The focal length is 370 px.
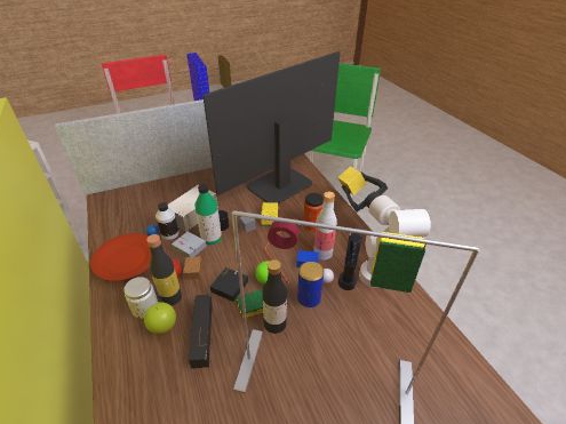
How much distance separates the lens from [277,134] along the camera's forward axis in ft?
4.227

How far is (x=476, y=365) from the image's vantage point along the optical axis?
907 millimetres

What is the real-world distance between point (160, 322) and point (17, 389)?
0.304 metres

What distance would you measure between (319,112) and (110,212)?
84.8 cm

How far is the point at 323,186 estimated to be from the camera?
1462 millimetres

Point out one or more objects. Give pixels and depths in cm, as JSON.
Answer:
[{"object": "box", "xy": [228, 285], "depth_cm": 105.4}, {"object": "jar", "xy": [140, 296], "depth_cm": 94.2}, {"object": "can", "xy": [310, 284], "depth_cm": 96.0}, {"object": "monitor", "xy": [271, 127], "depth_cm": 127.5}]

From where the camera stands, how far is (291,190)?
142.7 cm

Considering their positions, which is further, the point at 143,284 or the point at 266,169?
the point at 266,169

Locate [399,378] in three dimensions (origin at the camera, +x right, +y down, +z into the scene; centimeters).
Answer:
(27.0, 38.6, 86.9)

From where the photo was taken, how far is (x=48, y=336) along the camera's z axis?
0.962 meters

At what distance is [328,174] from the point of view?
2.955 m

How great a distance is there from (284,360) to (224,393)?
158mm

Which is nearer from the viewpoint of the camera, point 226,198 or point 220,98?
point 220,98

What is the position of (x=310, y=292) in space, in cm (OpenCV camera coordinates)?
(7.2, 20.9, 98.1)

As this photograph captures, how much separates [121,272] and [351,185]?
30.42 inches

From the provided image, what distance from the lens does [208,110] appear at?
1.068 m

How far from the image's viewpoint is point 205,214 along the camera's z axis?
1.129 metres
